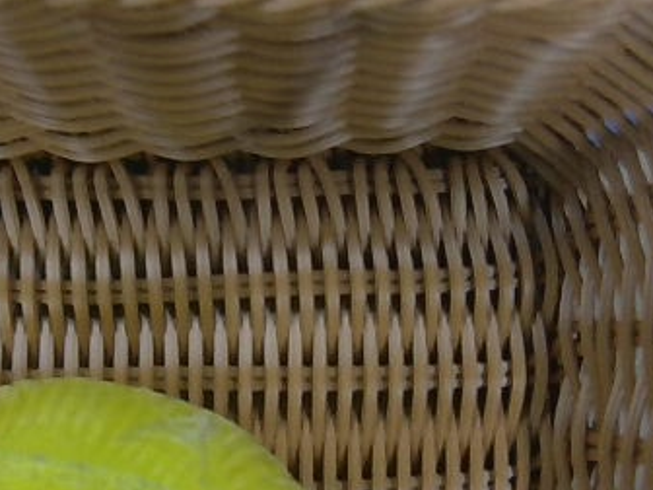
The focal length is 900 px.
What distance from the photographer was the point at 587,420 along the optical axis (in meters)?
0.192

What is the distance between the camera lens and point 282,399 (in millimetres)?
195

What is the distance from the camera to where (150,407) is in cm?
13.8

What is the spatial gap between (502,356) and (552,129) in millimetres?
50

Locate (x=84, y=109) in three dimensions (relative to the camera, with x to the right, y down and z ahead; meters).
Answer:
(-0.047, -0.026, 0.171)

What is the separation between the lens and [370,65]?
159 millimetres

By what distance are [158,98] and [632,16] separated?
0.271ft

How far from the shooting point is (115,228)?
0.620 ft

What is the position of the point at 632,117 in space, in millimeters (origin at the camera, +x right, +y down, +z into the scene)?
(57, -24, 173)

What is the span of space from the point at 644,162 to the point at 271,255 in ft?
0.250

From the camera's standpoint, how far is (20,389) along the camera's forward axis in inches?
5.49

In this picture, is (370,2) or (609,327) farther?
(609,327)

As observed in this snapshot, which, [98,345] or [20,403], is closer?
[20,403]

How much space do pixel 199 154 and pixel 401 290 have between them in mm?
51

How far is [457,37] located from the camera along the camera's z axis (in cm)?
15.1

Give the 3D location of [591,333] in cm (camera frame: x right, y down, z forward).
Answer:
(5.4, 1.8, 19.0)

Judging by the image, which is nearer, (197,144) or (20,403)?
(20,403)

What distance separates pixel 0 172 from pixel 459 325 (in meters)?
0.103

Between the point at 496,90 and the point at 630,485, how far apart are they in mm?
81

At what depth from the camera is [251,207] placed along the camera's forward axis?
19.3 cm

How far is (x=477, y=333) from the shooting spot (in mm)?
196
